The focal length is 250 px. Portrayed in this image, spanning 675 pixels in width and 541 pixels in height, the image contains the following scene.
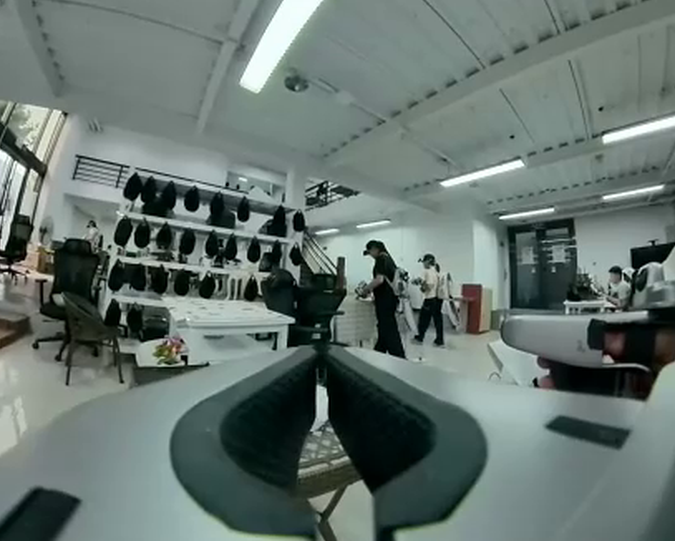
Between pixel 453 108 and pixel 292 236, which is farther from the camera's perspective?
pixel 292 236

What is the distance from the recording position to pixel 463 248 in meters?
4.93

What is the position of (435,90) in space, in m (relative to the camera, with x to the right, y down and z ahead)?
(0.993, -1.708, 1.977)

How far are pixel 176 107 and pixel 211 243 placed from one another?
1.84 meters

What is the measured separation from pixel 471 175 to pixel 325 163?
211.6 cm

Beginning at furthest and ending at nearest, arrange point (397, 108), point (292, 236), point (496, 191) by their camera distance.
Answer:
point (496, 191) → point (292, 236) → point (397, 108)

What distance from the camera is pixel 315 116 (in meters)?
2.58

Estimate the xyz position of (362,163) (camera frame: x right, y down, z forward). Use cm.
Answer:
(41.6, -169.5, 375.5)

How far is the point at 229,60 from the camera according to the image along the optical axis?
1.51 metres

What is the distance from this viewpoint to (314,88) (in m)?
2.08

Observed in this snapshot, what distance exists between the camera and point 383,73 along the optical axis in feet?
6.02

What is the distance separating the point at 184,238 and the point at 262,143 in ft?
5.92

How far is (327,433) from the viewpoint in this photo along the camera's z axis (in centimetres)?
62.4

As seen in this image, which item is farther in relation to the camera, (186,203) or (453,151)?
(453,151)

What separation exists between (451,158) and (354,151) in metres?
1.53

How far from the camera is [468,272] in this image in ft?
16.11

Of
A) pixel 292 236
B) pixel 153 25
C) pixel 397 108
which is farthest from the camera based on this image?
pixel 292 236

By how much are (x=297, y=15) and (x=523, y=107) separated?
8.097 feet

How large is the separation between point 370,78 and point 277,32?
1.09 metres

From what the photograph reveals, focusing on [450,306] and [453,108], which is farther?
[450,306]

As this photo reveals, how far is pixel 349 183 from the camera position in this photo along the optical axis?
3.99 m

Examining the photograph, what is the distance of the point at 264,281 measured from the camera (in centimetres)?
201.4

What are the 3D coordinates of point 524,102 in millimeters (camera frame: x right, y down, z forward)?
(1997, -1639, 1908)
